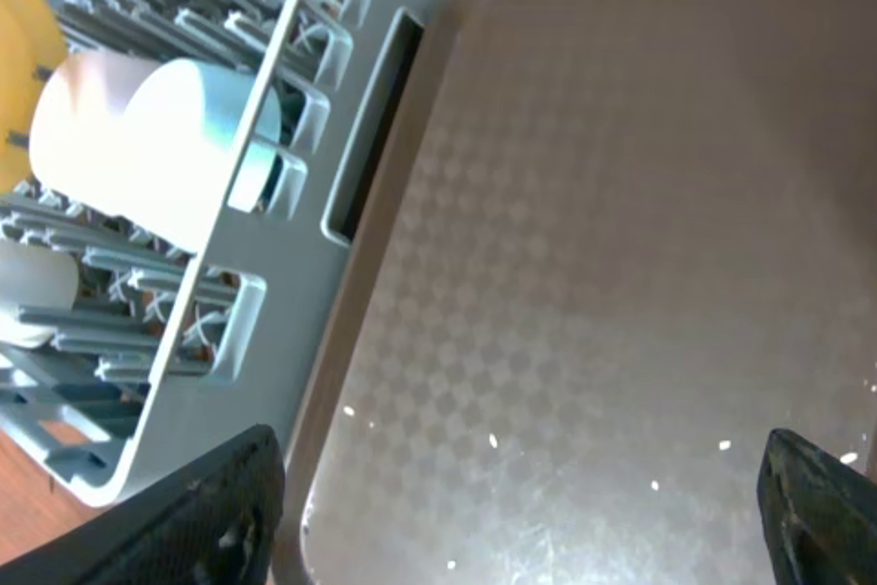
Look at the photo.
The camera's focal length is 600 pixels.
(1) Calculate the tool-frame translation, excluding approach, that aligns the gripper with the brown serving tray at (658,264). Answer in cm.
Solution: The gripper should go 7.0 cm to the right and 5.1 cm down.
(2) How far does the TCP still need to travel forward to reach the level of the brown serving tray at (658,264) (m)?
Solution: 0.193 m in the pointing direction.
